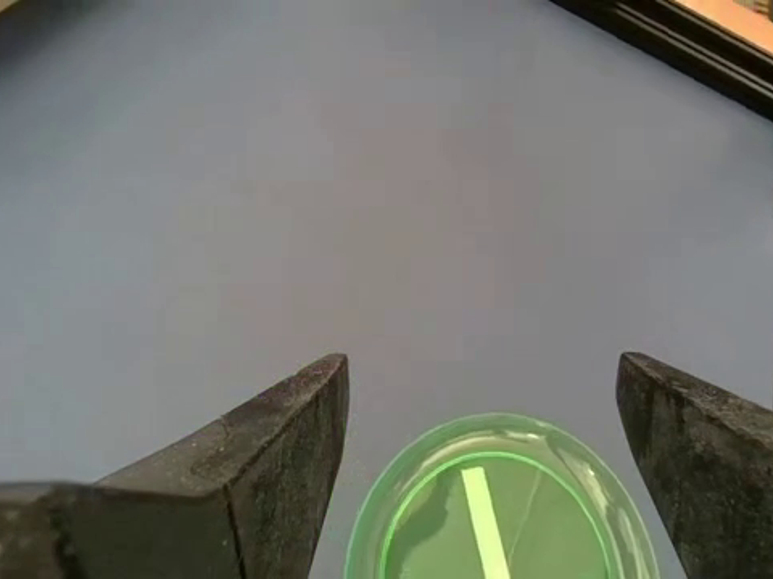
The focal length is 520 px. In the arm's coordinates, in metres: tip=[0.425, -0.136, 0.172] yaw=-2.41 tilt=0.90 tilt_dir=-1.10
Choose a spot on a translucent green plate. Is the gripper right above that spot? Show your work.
Translucent green plate: at (498, 504)
Where the gripper would land: (355, 497)
Offset right in the picture ≈ 0.072 m
Offset up in the picture ≈ 0.000 m
Picture right, in the arm's axes = (cos(yaw), sin(yaw)) = (cos(-2.41), sin(-2.41)) = (-0.744, -0.668)
Picture up, in the arm's axes = (-sin(yaw), cos(yaw)) = (0.668, -0.744)
Move = offset right × picture right + offset up × picture up = 0.072 × (-0.744, -0.668) + 0.000 × (0.668, -0.744) = (-0.054, -0.048) m
Goal = tip + move = (0.425, -0.136) + (-0.054, -0.048) = (0.371, -0.184) m
Length of the move = √((-0.054)² + (-0.048)²) = 0.072 m
Lined up (within 0.02 m)? 0.072 ≥ 0.02, so no
